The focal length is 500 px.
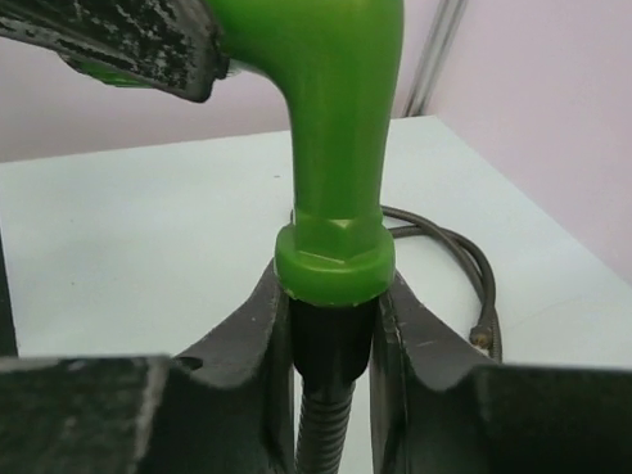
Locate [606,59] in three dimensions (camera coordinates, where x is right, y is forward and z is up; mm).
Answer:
(379, 621, 231)

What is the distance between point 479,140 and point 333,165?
0.808 metres

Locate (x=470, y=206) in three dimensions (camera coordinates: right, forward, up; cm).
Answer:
(22.9, 73.1, 4.6)

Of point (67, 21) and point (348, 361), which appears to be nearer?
point (67, 21)

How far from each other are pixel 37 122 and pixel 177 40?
2.179 ft

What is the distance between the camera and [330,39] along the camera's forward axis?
3.36 inches

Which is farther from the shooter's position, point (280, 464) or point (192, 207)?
point (192, 207)

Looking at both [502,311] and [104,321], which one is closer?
[104,321]

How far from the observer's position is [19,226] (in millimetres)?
546

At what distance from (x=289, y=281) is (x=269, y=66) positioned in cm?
4.5

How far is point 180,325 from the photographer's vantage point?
0.493 metres

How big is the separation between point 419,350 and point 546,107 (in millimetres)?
740

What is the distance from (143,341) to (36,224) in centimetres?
19.6

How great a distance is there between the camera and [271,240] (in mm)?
600

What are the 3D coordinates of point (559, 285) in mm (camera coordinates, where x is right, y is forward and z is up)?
(316, 639, -63)

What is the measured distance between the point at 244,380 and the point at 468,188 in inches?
29.34

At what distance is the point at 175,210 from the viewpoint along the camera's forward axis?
23.88 inches

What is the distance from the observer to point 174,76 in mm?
88

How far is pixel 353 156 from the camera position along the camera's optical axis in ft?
0.317

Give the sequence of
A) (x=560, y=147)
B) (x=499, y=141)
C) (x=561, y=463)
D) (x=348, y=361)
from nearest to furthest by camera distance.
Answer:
(x=561, y=463) → (x=348, y=361) → (x=560, y=147) → (x=499, y=141)

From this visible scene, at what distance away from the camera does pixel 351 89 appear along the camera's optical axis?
0.090m

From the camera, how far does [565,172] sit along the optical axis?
71.3 cm

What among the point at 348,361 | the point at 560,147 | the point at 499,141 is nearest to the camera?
the point at 348,361
